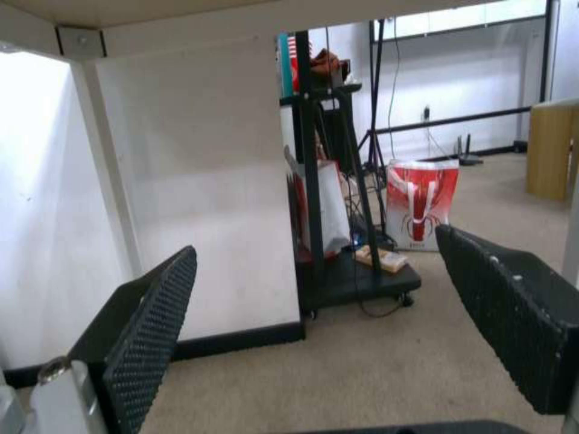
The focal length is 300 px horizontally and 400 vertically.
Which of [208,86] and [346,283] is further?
[346,283]

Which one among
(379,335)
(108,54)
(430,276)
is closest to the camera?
(108,54)

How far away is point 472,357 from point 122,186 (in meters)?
0.970

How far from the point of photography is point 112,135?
2.548ft

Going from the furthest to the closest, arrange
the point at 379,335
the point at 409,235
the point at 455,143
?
the point at 455,143, the point at 409,235, the point at 379,335

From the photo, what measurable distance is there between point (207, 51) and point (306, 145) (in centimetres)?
35.5

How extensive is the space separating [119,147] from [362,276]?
82.3cm

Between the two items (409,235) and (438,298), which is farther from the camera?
(409,235)

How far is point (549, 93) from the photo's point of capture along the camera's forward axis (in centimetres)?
263.8

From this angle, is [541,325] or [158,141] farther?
[158,141]

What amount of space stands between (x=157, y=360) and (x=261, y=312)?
84.9 cm

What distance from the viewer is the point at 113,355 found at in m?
0.069

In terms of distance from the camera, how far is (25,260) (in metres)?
0.835

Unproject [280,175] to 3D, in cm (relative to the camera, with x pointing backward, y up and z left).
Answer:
(-83.0, 9.7, 3.1)

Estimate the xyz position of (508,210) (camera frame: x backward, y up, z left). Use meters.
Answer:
(-1.662, 0.052, -1.224)

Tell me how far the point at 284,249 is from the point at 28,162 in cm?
72.2

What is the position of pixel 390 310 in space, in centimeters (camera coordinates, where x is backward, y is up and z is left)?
(-101.2, -22.7, -33.7)

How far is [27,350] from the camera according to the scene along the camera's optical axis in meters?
0.897

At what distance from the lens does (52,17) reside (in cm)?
51.8

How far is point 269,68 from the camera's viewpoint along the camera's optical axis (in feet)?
2.526

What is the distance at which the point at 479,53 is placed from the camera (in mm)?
2823

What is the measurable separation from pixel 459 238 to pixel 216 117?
2.490 ft

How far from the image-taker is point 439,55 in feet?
9.206
